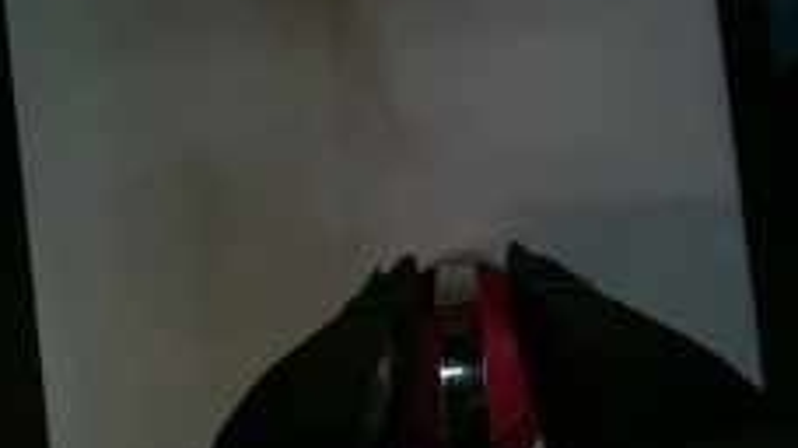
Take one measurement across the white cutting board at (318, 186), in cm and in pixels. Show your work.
True span ~ 23.7 cm
Endpoints: (31, 216), (731, 145)
Span in pixels = sqrt((731 - 31)**2 + (216 - 145)**2) = 704 px
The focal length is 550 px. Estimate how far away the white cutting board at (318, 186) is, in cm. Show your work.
Distance = focal length * true span / span in pixels = 550 * 23.7 / 704 = 18.5 cm
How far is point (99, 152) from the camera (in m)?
0.19
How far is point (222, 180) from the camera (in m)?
0.18
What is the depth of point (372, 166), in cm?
18.2
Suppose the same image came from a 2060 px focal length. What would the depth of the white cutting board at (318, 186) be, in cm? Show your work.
Distance = focal length * true span / span in pixels = 2060 * 23.7 / 704 = 69.3 cm
